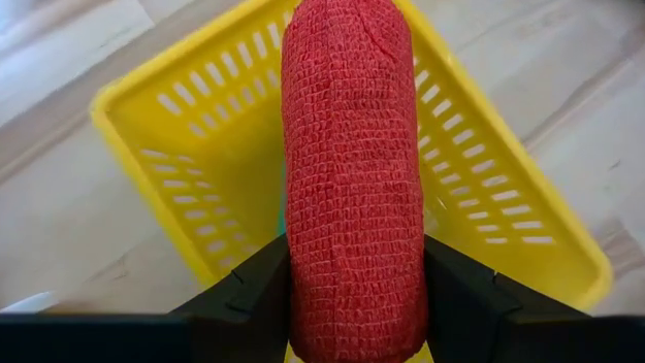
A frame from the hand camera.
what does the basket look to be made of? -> Plastic
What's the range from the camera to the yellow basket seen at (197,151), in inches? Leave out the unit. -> 6.3
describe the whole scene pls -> A long, rounded red object with a crinkly, woven-looking surface is between black gripper fingers in the foreground. Behind it is a yellow basket with slotted sides, sitting on a pale surface with grey-brown streaks. The background is a bit blurry, and there's a small whitish thing at the lower left edge.
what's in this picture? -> A gripper holds a long red object with a crinkled fabric surface over a yellow plastic basket.
